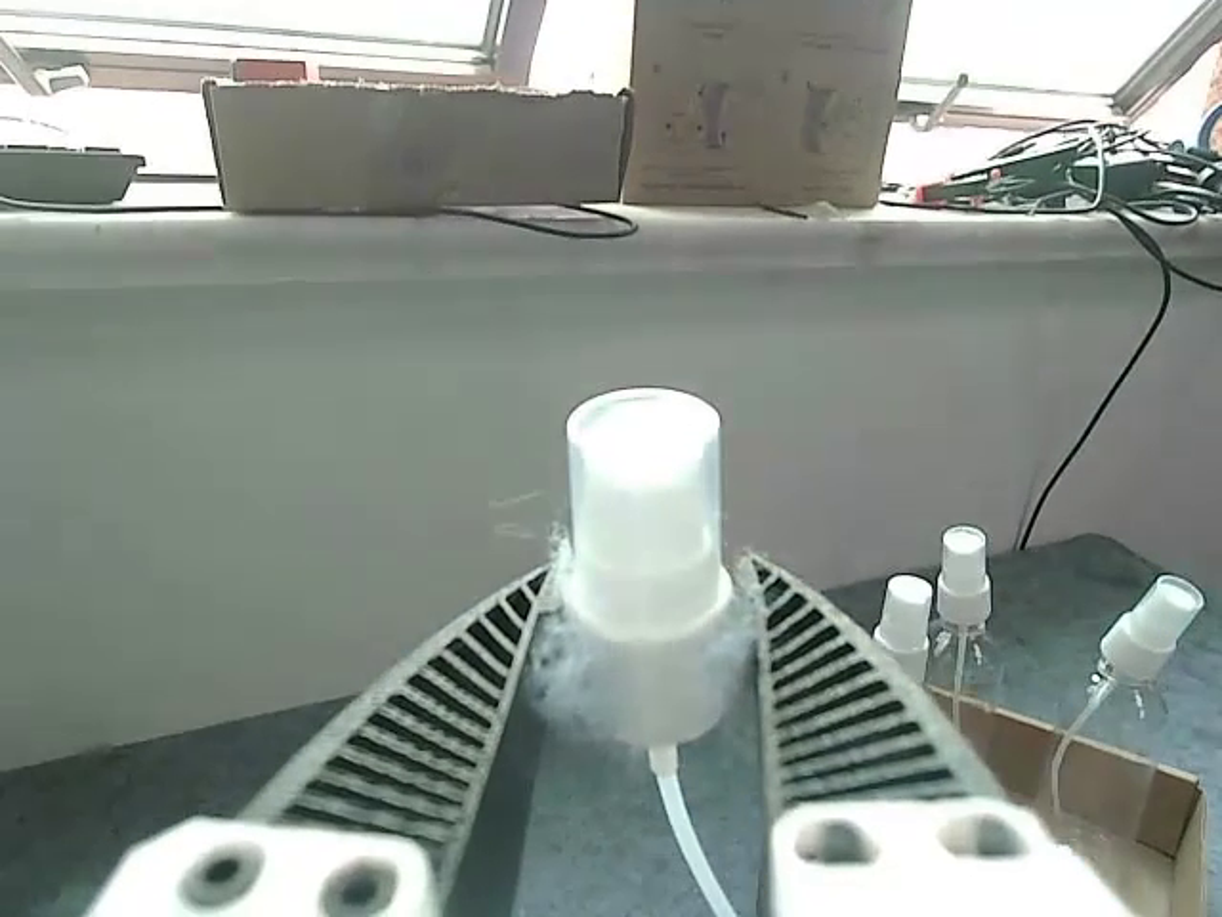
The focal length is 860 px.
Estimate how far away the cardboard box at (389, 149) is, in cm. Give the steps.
Actual size ≈ 17.8 cm
Edges: (215, 146), (623, 154)
Size in the image = √((623 - 215)² + (154 - 146)²) = 408 px
Distance from the camera = focal length × actual size / size in the image = 860 × 17.8 / 408 = 37.5 cm
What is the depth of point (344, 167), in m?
0.374
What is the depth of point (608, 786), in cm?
44.8
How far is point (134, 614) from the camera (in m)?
0.432
